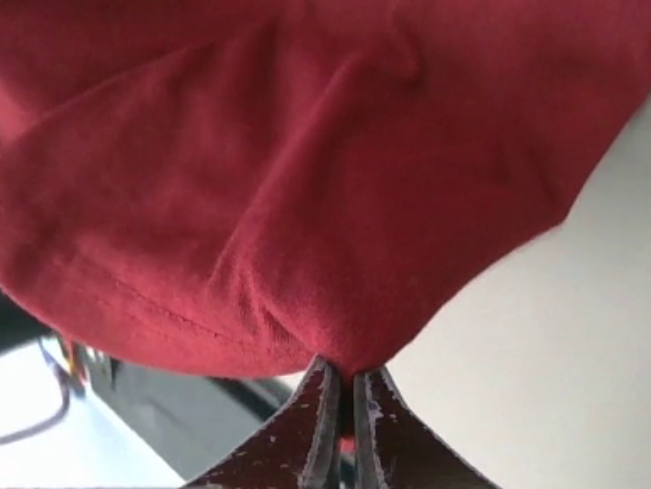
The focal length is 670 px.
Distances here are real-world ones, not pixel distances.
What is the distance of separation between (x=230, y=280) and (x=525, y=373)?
13.4 centimetres

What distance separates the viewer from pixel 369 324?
0.146 m

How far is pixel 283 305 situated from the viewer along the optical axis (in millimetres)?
153

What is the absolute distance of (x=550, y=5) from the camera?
0.193 meters

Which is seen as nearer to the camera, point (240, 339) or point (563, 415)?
point (240, 339)

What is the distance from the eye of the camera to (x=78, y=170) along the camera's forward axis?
0.203 meters

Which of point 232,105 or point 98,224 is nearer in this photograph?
point 98,224

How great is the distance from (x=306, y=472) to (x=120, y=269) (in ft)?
0.379

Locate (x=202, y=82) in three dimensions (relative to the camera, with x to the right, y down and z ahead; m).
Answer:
(-0.042, -0.055, 0.230)

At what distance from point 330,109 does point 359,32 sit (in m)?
0.045

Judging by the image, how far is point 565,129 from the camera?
0.198 meters

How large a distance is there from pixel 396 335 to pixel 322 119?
0.084 m

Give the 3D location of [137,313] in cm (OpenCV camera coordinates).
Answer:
(-5.0, 1.9, 17.8)

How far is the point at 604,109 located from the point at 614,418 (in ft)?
0.355

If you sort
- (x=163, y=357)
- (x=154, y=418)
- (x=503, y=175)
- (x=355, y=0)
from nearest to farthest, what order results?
(x=163, y=357)
(x=503, y=175)
(x=355, y=0)
(x=154, y=418)

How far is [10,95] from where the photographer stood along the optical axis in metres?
0.219

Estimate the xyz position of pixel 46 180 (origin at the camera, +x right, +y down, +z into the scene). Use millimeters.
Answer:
(-82, -19, 200)

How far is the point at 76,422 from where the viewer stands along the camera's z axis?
2.074 ft

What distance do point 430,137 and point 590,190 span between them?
54 millimetres

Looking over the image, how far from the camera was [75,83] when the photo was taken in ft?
0.747

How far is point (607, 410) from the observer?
22.5cm

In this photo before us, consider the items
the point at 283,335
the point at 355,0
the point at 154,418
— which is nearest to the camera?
the point at 283,335

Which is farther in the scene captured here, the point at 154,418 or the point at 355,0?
the point at 154,418
